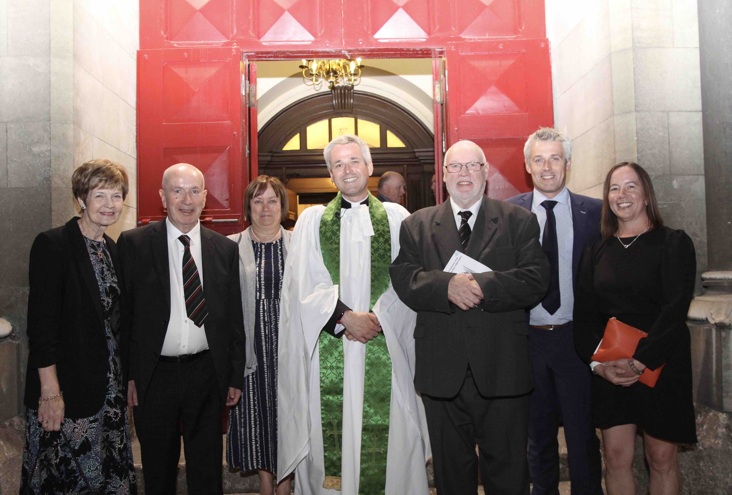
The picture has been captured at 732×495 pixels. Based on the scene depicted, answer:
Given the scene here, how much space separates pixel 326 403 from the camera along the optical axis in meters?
2.89

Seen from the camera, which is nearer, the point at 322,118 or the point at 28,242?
the point at 28,242

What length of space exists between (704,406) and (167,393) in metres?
2.84

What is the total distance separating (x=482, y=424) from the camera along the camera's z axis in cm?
236

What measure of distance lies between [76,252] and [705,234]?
11.9ft

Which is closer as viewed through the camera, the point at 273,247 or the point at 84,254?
the point at 84,254

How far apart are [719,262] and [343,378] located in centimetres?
244

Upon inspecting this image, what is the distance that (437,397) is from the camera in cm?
236

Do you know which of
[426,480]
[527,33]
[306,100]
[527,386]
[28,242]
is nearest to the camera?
[527,386]

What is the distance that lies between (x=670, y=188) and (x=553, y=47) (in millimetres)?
1830

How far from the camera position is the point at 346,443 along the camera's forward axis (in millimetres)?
2781

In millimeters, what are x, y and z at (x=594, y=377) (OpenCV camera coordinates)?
(1060, 605, 2592)

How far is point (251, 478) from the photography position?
361 centimetres

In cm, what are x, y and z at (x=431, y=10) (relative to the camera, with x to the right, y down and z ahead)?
(57, -206, 484)

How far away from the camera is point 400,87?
27.9ft

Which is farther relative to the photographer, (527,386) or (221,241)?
(221,241)

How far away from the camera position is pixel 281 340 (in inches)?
116

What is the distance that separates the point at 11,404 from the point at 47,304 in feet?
4.01

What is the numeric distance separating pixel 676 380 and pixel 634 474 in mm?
1185

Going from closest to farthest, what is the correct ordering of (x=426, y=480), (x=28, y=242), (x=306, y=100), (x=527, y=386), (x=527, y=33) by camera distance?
(x=527, y=386) → (x=426, y=480) → (x=28, y=242) → (x=527, y=33) → (x=306, y=100)

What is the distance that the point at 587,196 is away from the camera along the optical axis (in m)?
3.23

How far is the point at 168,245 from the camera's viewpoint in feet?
9.00

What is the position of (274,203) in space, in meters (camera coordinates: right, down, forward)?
(-0.54, -0.26, 3.28)
